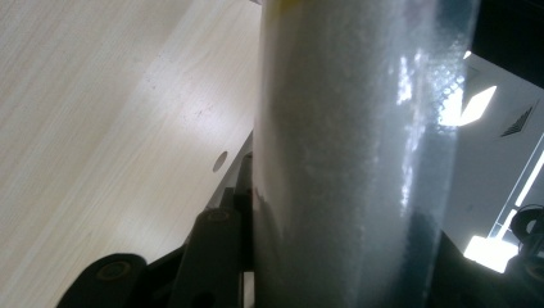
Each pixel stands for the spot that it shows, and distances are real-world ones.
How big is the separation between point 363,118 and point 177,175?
0.423 metres

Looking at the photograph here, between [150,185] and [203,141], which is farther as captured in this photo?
[203,141]

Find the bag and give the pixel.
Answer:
[352,159]

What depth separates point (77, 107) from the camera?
0.205 metres

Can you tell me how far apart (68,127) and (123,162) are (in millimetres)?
91

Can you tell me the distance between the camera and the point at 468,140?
2270mm

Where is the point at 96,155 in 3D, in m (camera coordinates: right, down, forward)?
(-0.158, 0.002, 0.252)

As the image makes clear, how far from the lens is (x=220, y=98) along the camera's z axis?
43.2 cm

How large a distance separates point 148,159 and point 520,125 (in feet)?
9.586

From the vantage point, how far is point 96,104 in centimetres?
22.1

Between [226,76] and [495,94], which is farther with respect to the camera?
[495,94]

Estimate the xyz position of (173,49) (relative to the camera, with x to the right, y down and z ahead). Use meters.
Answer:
(-0.095, -0.102, 0.270)

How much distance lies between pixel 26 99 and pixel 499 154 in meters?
2.850

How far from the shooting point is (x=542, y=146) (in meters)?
2.194

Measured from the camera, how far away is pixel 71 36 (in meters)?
0.173

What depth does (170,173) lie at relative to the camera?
41.4 cm

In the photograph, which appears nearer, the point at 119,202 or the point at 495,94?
the point at 119,202

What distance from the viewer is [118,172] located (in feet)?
0.966
